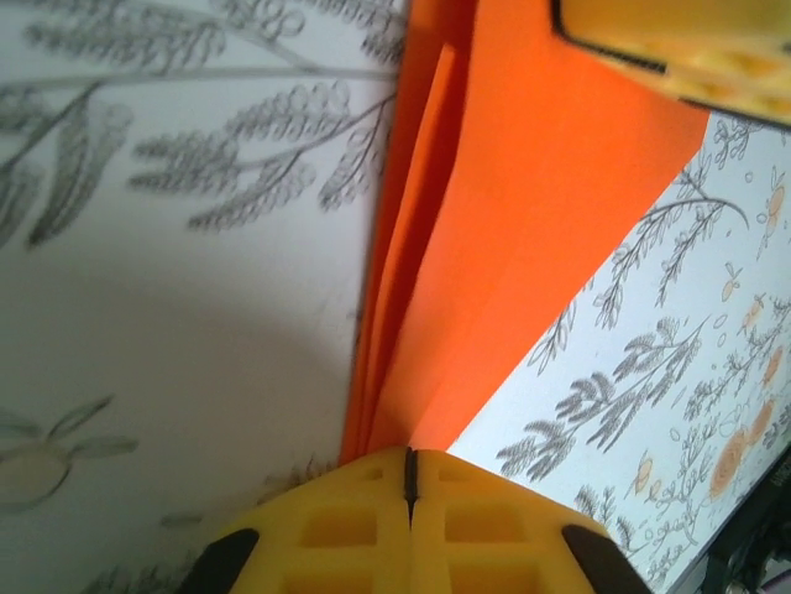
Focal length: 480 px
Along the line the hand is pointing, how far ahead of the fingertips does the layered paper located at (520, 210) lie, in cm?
2.3 centimetres
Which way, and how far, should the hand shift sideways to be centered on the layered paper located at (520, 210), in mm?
22 millimetres right
